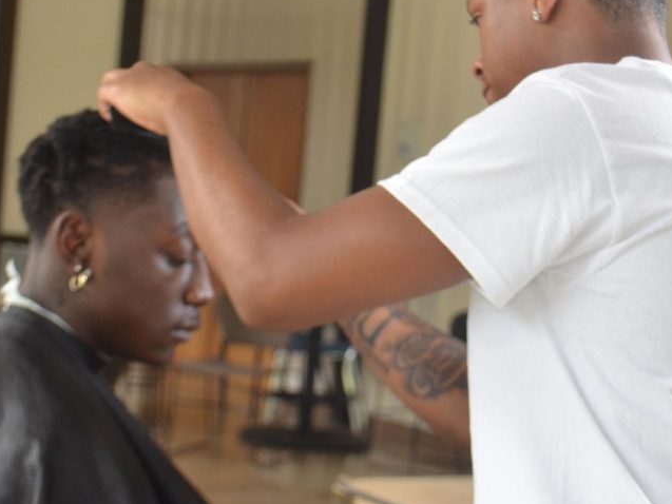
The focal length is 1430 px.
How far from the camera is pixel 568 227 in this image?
98cm

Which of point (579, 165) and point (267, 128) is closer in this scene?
point (579, 165)

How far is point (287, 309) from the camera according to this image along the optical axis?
1.03 m

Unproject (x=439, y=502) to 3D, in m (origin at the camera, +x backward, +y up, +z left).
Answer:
(-2.61, -0.46, -0.19)

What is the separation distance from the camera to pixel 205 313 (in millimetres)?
8402

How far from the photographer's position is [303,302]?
103 centimetres

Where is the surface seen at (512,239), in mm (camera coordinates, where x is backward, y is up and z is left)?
(-980, 8, -121)

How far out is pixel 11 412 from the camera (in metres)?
1.56

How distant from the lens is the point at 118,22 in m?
6.13

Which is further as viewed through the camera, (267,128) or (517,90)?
(267,128)

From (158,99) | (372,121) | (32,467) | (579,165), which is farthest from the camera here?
(372,121)

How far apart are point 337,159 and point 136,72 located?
6314 mm

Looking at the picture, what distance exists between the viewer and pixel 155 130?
3.96 ft

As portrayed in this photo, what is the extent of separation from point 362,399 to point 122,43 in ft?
8.16

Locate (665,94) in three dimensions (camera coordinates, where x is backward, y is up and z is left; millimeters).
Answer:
(-1019, 112, -234)

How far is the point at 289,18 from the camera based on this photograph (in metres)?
7.41

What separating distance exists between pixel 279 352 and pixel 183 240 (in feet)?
21.2

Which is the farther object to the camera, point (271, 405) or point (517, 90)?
point (271, 405)

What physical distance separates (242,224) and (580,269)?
0.25 m

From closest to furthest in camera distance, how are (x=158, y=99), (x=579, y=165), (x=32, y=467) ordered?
(x=579, y=165) < (x=158, y=99) < (x=32, y=467)

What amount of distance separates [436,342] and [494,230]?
1.69 feet

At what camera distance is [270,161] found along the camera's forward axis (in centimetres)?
816

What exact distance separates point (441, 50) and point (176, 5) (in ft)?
4.57
